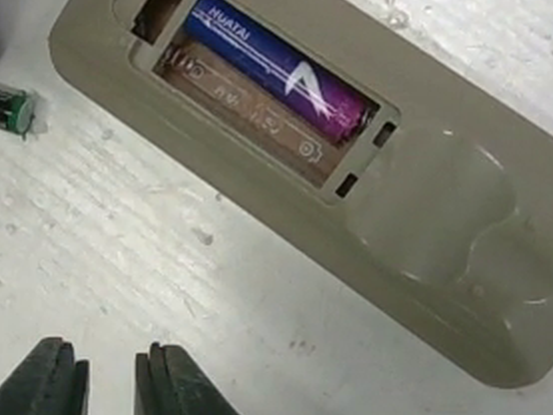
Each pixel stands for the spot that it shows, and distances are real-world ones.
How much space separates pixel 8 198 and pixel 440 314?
11.1cm

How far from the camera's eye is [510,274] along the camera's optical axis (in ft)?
0.596

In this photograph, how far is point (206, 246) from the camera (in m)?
0.213

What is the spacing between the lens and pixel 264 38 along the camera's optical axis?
0.188 metres

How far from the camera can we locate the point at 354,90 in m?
0.186

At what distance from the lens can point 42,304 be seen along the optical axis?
22.0 centimetres

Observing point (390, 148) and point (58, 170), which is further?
point (58, 170)

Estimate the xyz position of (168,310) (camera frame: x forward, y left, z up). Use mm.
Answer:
(215, 27, -26)

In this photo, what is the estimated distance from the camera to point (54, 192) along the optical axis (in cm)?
21.8

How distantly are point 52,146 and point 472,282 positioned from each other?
4.17 inches

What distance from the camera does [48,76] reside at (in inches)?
8.49

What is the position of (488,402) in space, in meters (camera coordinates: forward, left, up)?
(0.206, -0.047, -0.044)

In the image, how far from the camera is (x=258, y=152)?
18.7cm

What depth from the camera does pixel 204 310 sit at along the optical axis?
214 millimetres

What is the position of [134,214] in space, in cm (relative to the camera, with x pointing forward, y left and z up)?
(21.5, 3.6, -0.2)

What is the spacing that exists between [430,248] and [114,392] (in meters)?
0.089

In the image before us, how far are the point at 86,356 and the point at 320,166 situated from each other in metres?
0.081

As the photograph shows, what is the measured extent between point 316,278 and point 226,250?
0.022 metres

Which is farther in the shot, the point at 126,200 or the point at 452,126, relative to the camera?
the point at 126,200

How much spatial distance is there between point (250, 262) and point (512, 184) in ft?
0.206

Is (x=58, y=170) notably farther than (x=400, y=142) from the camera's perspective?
Yes
